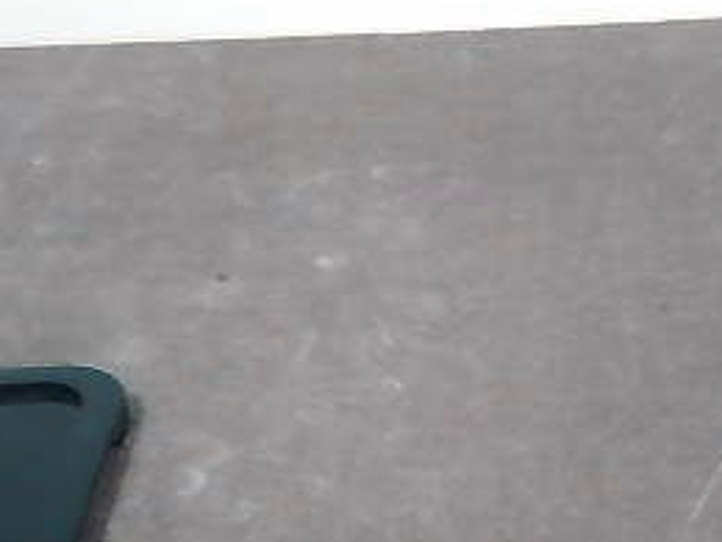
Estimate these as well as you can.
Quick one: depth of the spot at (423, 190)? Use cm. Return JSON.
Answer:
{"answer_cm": 52.7}
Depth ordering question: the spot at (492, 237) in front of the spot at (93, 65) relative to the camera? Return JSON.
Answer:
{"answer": true}
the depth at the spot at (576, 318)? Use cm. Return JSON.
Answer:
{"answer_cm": 42.3}
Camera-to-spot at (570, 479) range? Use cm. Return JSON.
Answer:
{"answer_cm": 34.4}
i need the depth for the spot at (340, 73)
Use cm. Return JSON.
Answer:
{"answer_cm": 66.4}
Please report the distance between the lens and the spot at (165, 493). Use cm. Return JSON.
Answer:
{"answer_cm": 35.0}
